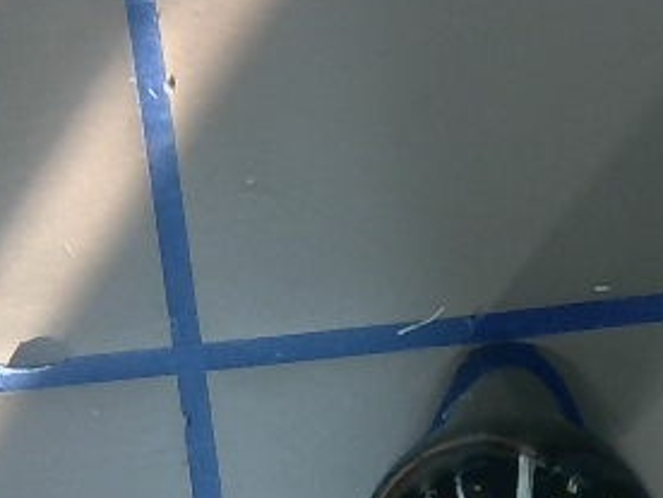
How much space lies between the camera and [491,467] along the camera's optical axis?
22.9 cm

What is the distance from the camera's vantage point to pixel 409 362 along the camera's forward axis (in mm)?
387

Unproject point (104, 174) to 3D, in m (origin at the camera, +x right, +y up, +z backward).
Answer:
(-0.076, 0.025, -0.399)

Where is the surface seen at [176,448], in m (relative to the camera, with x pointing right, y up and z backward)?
(-0.054, -0.070, -0.401)

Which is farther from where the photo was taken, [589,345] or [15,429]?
[15,429]

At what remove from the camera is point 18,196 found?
0.40 meters

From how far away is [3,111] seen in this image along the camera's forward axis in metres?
0.40

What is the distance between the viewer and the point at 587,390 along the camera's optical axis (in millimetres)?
378

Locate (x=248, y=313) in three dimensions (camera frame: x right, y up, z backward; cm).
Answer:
(-2.8, -2.3, -39.5)

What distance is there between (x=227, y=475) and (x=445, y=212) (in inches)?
4.75

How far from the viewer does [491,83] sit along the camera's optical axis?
377 millimetres

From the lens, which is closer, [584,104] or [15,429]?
[584,104]

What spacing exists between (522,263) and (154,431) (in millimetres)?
142

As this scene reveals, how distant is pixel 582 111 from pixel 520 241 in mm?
49

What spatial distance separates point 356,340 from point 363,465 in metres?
0.04

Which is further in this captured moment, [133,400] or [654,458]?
[133,400]

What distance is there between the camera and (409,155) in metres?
0.38

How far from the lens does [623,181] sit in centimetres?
37.2

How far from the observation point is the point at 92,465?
0.41m

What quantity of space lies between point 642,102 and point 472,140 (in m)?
0.06

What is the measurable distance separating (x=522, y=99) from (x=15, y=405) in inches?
8.10
